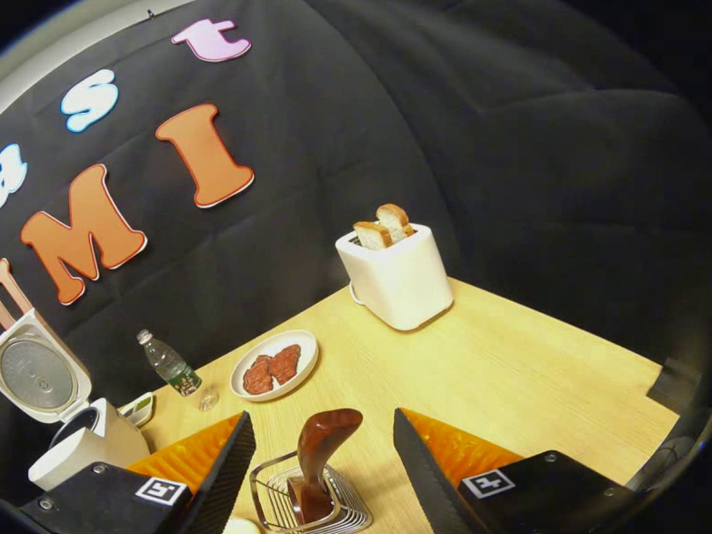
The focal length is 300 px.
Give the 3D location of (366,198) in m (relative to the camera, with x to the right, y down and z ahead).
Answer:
(0.030, -0.205, 0.758)

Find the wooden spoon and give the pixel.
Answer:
(319, 455)

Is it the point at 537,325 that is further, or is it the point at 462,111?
the point at 462,111

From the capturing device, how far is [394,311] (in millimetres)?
453

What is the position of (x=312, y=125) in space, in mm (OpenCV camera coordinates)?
(-97, -413, 659)

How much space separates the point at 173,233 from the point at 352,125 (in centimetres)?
55.2

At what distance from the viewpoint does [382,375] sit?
1.332 ft

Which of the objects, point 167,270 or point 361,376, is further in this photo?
point 167,270

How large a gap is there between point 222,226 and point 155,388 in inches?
23.74

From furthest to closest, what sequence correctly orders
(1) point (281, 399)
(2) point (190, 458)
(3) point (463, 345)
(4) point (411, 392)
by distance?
(1) point (281, 399) > (3) point (463, 345) > (4) point (411, 392) > (2) point (190, 458)

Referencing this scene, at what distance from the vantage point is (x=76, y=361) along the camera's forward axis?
0.338 metres

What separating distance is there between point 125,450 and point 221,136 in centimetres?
76.6

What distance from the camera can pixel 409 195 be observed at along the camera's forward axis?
0.796 metres

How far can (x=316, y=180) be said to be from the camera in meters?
0.701

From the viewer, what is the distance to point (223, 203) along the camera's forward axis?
0.633 m

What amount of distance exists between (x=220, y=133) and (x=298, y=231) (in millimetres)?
351

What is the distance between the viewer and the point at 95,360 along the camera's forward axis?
56.1 cm

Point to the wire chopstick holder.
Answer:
[309, 501]

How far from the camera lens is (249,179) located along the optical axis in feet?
2.107
